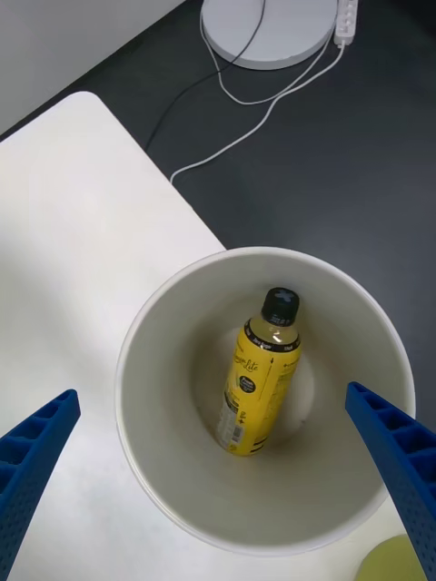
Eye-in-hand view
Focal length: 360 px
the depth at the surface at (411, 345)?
115cm

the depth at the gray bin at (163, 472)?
27cm

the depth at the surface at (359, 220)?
127cm

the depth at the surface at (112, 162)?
57cm

